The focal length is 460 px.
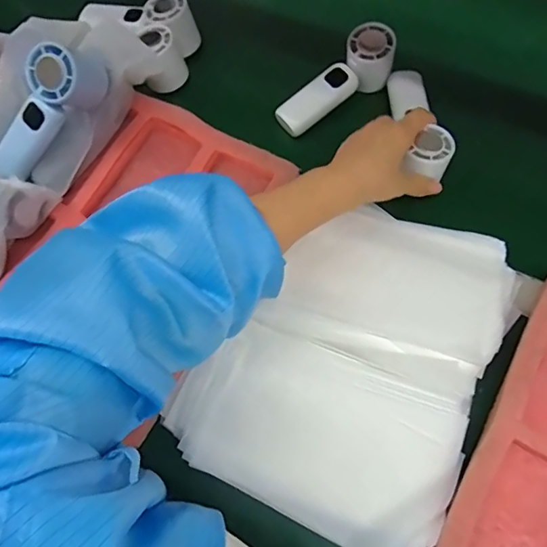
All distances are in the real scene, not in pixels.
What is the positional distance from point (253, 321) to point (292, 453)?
0.410ft

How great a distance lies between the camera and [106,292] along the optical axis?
263 mm

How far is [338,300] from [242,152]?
0.648 feet

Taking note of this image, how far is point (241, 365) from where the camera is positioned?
434 mm

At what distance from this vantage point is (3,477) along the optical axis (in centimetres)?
19.0

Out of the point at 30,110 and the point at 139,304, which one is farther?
the point at 30,110

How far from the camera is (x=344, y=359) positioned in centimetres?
42.7

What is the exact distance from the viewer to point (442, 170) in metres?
0.470

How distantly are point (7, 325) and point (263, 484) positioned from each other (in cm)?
25.9

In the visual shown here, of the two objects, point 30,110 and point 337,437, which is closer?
point 337,437

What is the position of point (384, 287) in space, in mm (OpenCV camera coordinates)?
(107, 13, 443)

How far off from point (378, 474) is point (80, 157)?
1.425 feet

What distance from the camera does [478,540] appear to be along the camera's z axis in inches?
14.24

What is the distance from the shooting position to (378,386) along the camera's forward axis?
41.6cm

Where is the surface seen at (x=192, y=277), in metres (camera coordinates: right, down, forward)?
(-0.055, 0.003, 0.312)

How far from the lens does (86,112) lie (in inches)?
19.05

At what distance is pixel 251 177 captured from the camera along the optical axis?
51.4 centimetres

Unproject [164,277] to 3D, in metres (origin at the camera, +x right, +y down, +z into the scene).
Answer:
(-0.072, 0.002, 0.302)

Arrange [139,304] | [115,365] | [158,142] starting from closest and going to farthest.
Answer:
[115,365] < [139,304] < [158,142]

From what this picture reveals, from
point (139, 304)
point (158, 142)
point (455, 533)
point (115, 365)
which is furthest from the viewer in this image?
point (158, 142)

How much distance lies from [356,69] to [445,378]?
34.9 cm

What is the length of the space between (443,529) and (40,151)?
52.6 centimetres

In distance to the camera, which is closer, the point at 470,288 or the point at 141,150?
the point at 470,288
